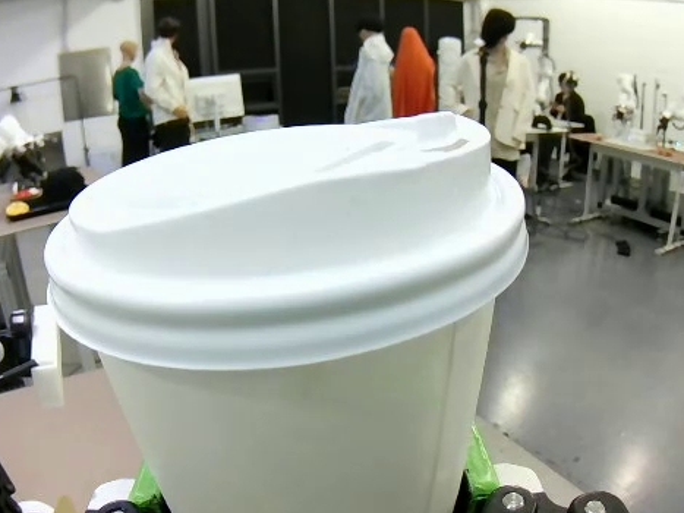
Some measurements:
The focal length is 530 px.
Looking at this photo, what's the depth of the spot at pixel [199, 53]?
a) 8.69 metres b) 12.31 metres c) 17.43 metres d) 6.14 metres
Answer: d
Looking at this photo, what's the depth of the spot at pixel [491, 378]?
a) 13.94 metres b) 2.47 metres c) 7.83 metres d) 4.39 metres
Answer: b
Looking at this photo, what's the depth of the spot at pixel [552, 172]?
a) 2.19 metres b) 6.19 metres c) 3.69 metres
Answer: b
